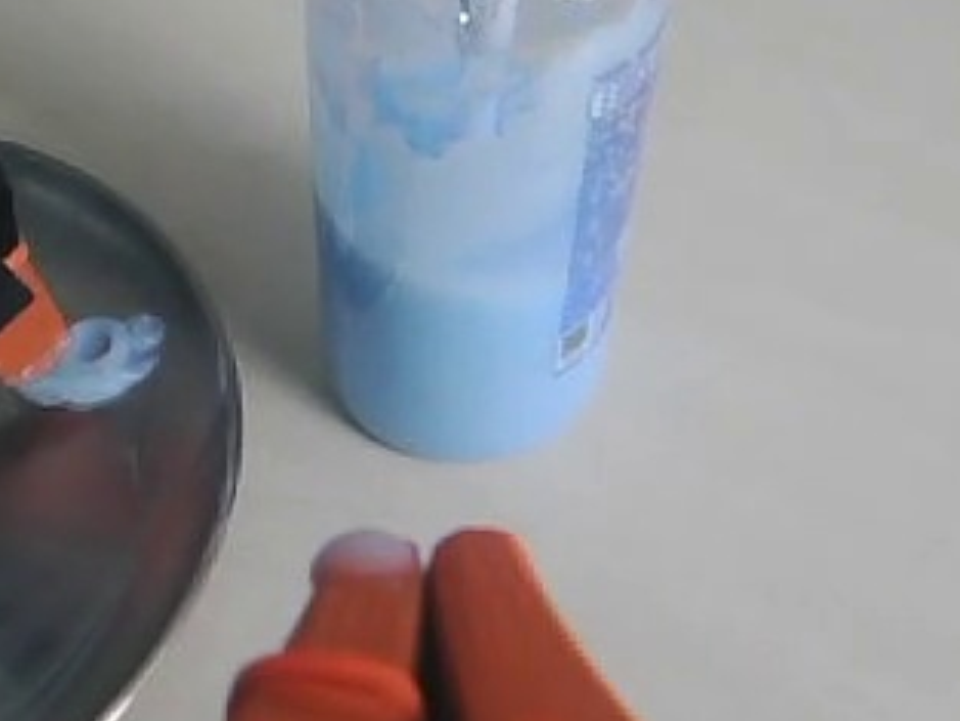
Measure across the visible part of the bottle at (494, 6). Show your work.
Physical span ≈ 8.7 cm
Endpoints: (305, 6), (670, 6)
Apparent span = 670 - 305 = 365 px
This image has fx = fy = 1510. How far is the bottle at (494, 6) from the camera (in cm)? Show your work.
Depth = focal length · physical span / apparent span = 1510 · 8.7 / 365 = 36.0 cm
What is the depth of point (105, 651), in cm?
40.6
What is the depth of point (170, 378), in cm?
46.5
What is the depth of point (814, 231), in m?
0.521
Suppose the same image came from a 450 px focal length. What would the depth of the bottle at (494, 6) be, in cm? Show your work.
Depth = focal length · physical span / apparent span = 450 · 8.7 / 365 = 10.7 cm
